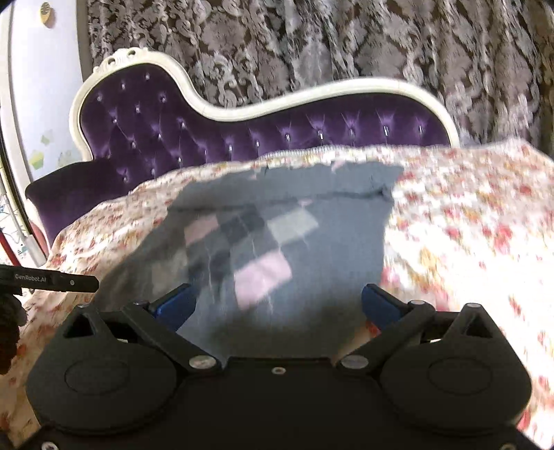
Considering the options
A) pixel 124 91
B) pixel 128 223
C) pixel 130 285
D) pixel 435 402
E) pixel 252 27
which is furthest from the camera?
pixel 124 91

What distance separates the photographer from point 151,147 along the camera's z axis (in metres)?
0.772

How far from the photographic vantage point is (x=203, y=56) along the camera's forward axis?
0.671 metres

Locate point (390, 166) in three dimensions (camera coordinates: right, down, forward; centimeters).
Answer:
(20.5, -11.0, 44.0)

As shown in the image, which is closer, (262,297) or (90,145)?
(262,297)

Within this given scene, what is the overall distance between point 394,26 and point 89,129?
39.26 inches

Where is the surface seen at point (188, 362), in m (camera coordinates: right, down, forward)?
(-0.023, 0.034, 0.055)

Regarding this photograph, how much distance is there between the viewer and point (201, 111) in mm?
761

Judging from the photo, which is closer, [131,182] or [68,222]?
[68,222]

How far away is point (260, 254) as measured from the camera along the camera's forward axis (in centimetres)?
27.6

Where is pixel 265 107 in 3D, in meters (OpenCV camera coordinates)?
(-0.043, -0.351, 0.709)

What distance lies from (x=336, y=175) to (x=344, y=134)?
24.6 cm

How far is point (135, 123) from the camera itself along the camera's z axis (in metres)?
0.728

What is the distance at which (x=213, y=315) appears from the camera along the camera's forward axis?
20.8 cm

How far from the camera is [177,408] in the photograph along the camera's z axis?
0.132 ft

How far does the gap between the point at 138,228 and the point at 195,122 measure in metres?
0.467

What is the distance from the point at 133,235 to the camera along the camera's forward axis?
0.416 meters

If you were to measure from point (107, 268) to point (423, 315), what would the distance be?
1.319 ft

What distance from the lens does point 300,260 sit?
250 millimetres

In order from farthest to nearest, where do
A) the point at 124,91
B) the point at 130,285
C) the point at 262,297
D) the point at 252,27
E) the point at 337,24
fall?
the point at 124,91
the point at 252,27
the point at 337,24
the point at 130,285
the point at 262,297

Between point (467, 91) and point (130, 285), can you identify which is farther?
point (467, 91)

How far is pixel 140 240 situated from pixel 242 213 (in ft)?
0.638

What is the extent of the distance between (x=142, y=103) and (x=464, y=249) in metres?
0.936
